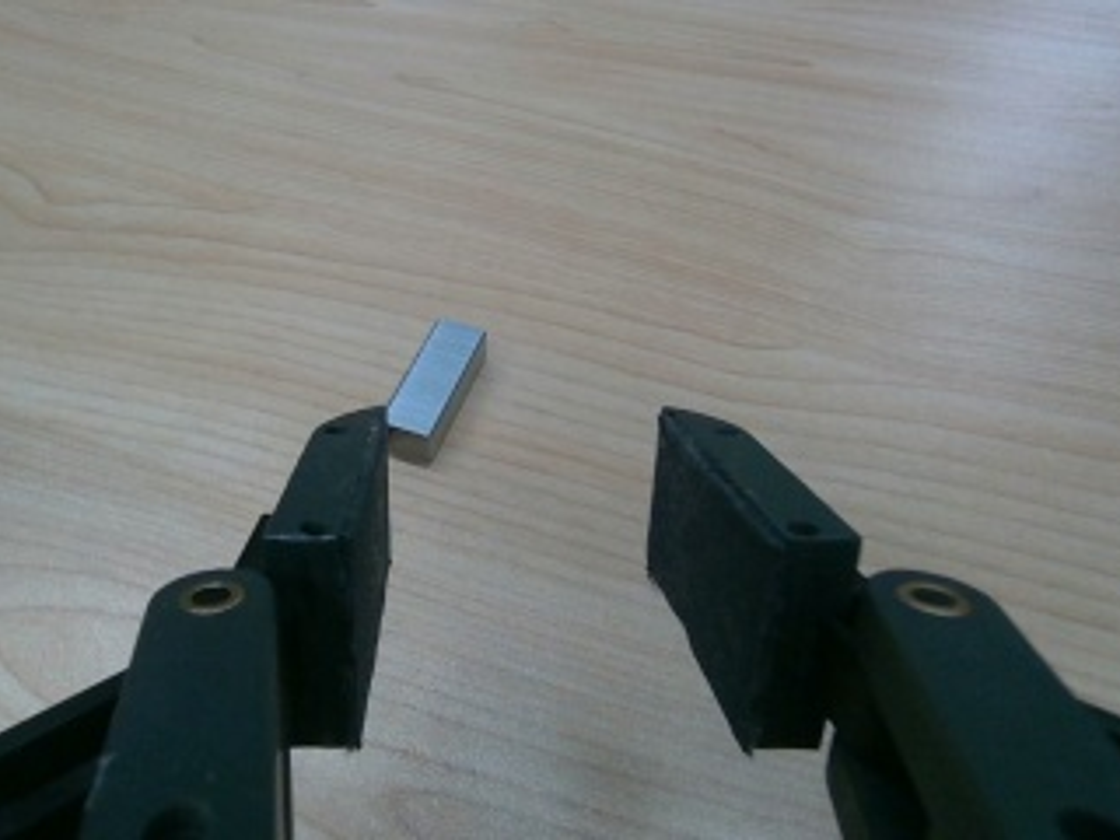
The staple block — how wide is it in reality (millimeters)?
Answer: Approximately 15 mm.
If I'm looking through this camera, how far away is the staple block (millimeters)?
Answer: 172 mm, roughly.
